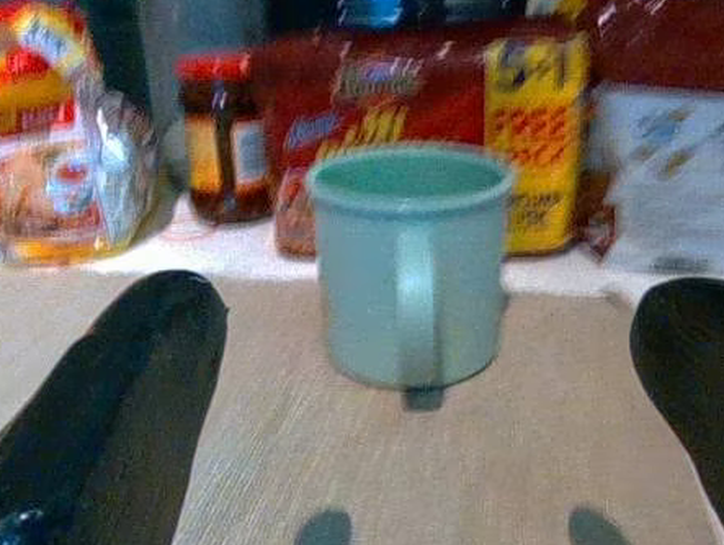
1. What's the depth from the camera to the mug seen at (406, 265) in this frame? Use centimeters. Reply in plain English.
The range from the camera to the mug seen at (406, 265) is 23.8cm.
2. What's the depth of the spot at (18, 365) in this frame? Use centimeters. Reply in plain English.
The range from the camera to the spot at (18, 365) is 29.4cm.
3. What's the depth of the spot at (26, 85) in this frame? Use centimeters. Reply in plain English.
The range from the camera to the spot at (26, 85) is 37.3cm.
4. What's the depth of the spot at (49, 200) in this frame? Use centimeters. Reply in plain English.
The range from the camera to the spot at (49, 200) is 38.6cm.
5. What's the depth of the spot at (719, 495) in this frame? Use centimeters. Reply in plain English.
The range from the camera to the spot at (719, 495) is 8.4cm.
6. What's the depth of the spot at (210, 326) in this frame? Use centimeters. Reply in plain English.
The range from the camera to the spot at (210, 326) is 9.7cm.
